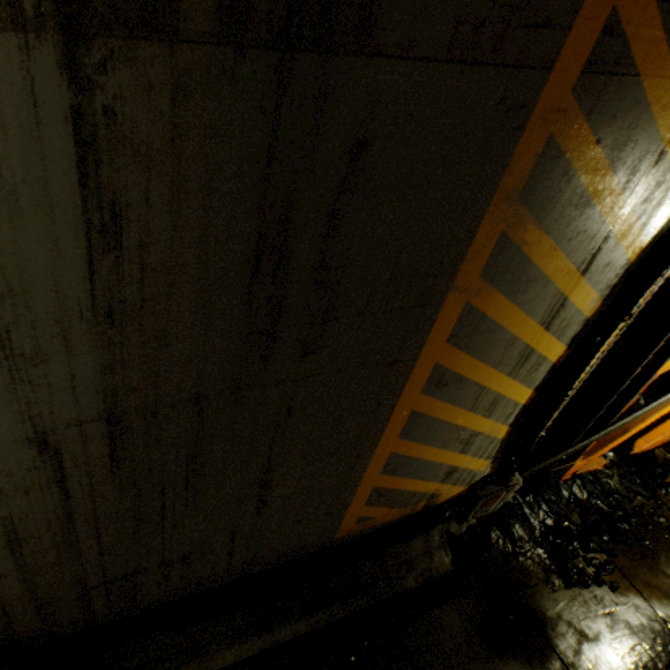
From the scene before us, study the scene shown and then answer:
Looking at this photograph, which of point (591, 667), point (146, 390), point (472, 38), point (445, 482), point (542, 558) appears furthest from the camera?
point (542, 558)

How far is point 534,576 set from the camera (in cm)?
602

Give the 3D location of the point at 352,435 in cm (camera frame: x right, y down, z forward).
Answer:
(11, 70, 359)

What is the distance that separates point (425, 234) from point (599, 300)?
6.52 ft

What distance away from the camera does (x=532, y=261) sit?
10.5 feet

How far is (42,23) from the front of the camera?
1.34 m

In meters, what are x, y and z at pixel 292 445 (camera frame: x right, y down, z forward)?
(-0.28, 0.72, 3.31)

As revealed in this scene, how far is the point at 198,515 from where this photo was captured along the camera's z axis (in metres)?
3.33

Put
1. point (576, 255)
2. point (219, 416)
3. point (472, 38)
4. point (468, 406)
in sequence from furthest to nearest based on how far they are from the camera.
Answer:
point (468, 406)
point (576, 255)
point (219, 416)
point (472, 38)

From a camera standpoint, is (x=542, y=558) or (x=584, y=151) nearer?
(x=584, y=151)

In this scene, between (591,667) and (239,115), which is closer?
(239,115)

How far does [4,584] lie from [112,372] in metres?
1.76

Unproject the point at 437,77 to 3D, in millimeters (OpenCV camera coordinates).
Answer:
(370, -961, 2064)

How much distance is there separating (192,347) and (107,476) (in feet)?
3.09

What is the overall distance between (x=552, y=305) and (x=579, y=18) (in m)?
1.86

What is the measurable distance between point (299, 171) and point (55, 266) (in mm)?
966

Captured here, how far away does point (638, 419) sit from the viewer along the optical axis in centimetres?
690

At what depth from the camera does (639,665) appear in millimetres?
5562

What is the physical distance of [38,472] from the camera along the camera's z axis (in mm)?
2367

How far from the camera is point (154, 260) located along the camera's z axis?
6.40ft

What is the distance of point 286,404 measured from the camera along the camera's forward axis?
2.98 metres

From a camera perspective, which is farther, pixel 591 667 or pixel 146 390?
pixel 591 667

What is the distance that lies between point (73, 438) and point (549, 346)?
3341 millimetres
